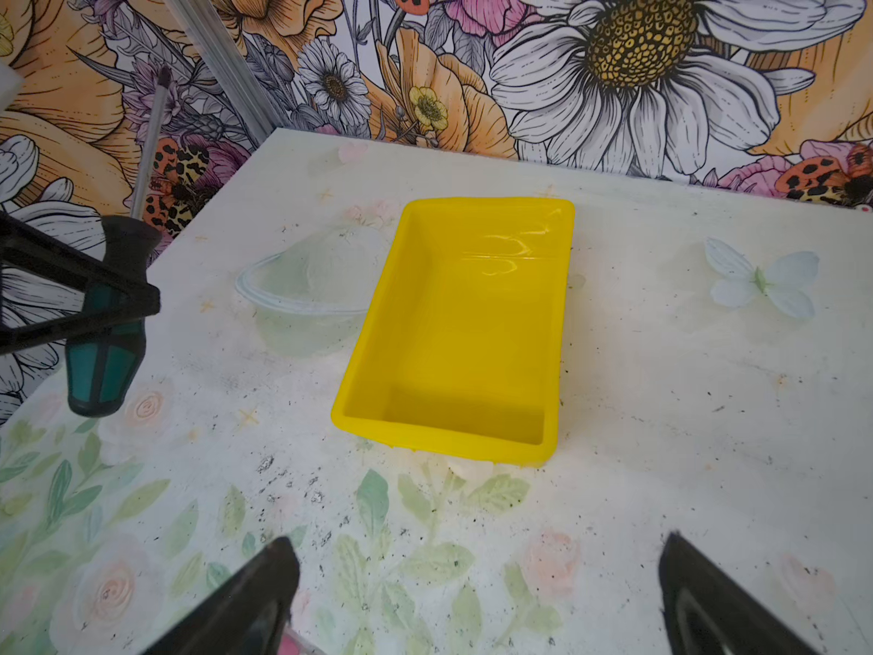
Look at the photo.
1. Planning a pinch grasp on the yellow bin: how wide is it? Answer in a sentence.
The real-world width of the yellow bin is close to 17.1 centimeters.
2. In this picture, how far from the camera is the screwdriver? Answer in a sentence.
The scene depth at the screwdriver is 19.8 centimeters.
